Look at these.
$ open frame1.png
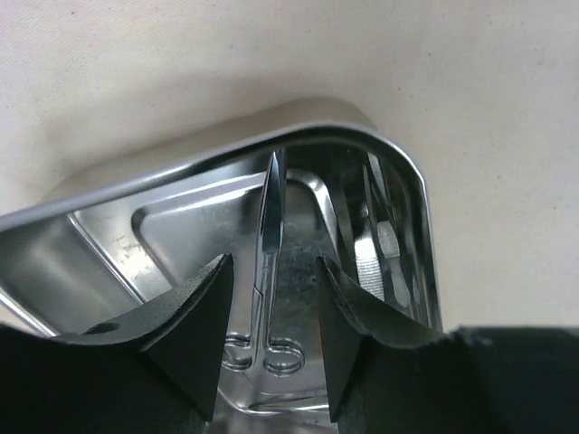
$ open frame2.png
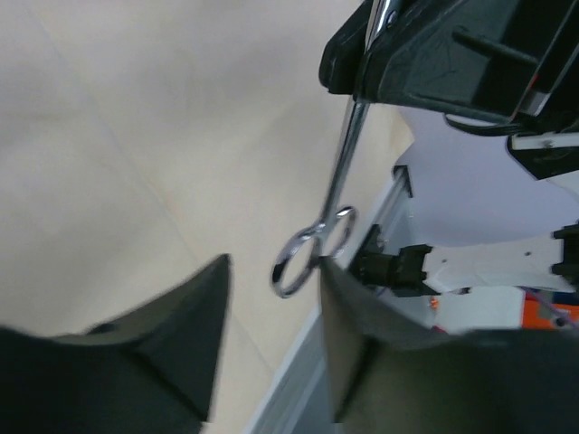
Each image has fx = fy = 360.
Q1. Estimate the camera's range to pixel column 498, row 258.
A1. 48.4 cm

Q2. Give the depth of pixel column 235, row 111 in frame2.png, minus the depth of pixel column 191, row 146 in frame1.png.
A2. 26.7 cm

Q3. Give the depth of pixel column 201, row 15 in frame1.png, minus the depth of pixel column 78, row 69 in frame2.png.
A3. -15.5 cm

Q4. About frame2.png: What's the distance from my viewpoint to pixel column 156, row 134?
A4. 32.5 cm

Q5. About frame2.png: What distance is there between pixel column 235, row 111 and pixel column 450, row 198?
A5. 63.3 cm

